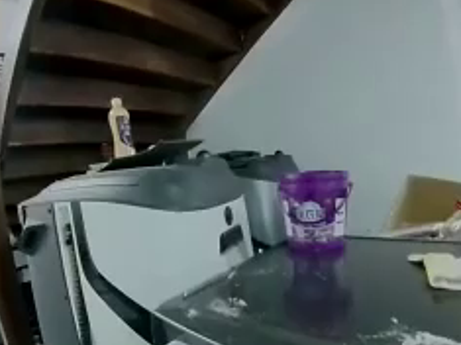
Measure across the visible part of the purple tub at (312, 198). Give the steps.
Physical size ≈ 13.3 cm
Edge pixels: (283, 212), (344, 212)
Apparent size = 344 - 283 = 61 px
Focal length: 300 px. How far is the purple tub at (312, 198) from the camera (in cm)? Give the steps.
Distance = focal length × physical size / apparent size = 300 × 13.3 / 61 = 65.4 cm
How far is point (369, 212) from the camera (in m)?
1.479
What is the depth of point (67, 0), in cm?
93.5
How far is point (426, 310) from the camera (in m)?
0.321
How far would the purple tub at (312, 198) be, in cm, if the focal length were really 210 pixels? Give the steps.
Distance = focal length × physical size / apparent size = 210 × 13.3 / 61 = 45.8 cm
